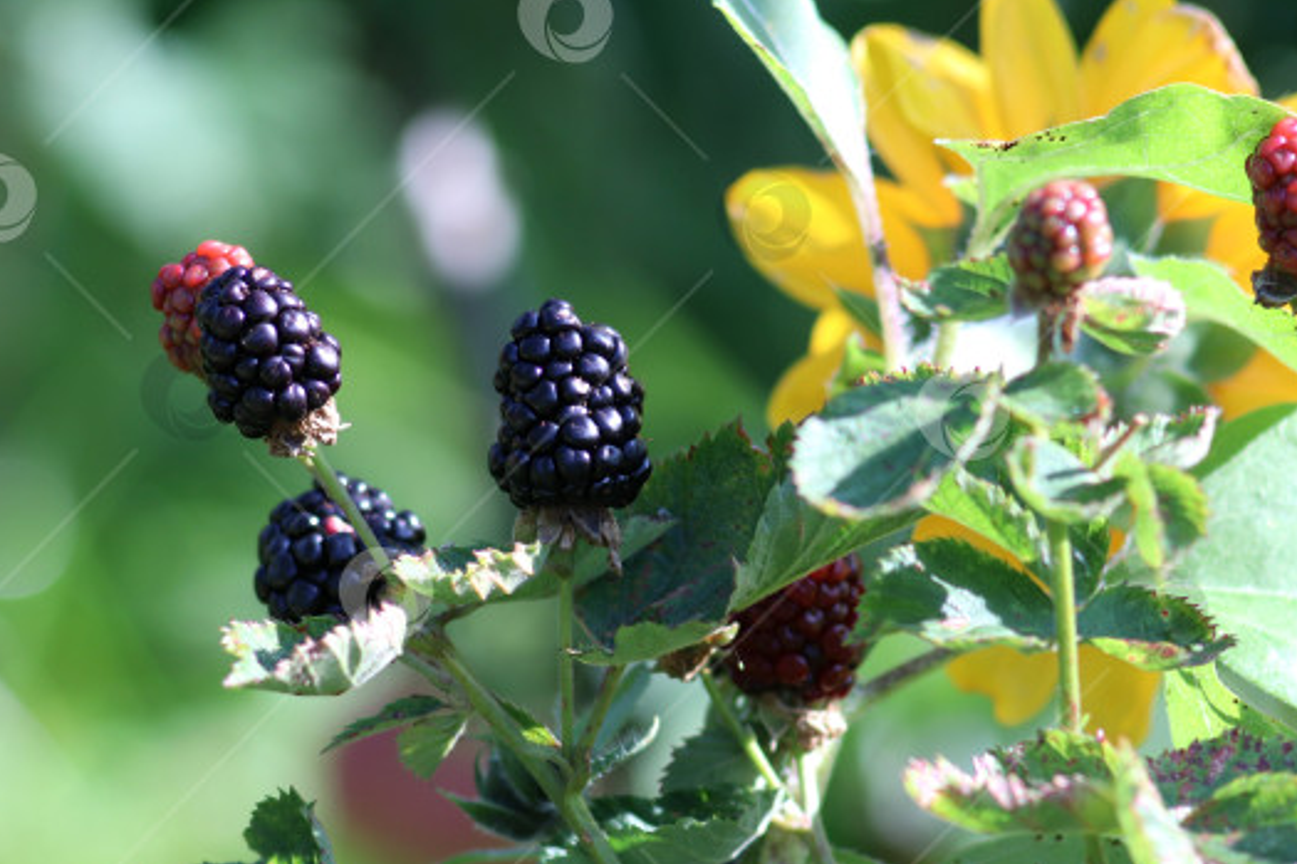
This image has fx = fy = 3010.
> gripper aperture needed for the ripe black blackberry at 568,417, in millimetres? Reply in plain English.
Around 15 mm, I'd say.
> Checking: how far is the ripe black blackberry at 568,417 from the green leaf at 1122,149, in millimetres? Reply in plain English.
About 70 mm, straight-line.
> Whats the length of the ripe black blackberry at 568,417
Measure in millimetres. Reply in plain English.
Approximately 23 mm.
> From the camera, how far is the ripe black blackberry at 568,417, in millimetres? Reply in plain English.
I'd say 305 mm.
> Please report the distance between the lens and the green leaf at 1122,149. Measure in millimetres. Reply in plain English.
Its depth is about 325 mm.
